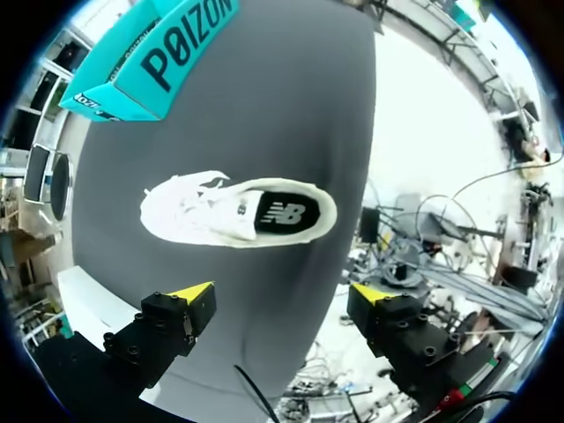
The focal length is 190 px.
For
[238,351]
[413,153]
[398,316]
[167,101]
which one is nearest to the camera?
[398,316]

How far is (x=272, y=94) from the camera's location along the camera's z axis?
0.927ft

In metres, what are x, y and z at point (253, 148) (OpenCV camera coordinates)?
(-0.048, -0.110, 0.286)

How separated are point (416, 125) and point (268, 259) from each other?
155.3cm

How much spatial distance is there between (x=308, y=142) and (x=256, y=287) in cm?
26.1

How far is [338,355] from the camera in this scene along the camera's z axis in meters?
1.165

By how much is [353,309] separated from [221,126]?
0.316 m

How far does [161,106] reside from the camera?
244mm

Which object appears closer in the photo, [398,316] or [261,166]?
[398,316]

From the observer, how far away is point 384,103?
1041mm

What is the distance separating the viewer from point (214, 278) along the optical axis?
0.965 feet

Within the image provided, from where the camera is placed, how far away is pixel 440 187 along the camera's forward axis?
3.645ft

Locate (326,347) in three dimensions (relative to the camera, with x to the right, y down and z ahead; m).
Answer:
(0.337, 1.013, 1.149)

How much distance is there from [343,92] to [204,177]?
0.303 m

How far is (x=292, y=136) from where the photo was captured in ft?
0.949

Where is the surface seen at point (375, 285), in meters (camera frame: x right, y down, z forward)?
(0.544, 0.402, 0.939)

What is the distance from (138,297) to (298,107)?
499 mm

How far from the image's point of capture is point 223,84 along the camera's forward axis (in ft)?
0.900

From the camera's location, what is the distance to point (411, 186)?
42.10 inches

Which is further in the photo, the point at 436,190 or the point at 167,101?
the point at 436,190

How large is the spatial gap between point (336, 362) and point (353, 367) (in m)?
0.252

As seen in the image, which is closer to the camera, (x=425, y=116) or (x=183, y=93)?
(x=183, y=93)

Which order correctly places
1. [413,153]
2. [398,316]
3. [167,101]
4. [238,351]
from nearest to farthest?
[398,316]
[167,101]
[238,351]
[413,153]
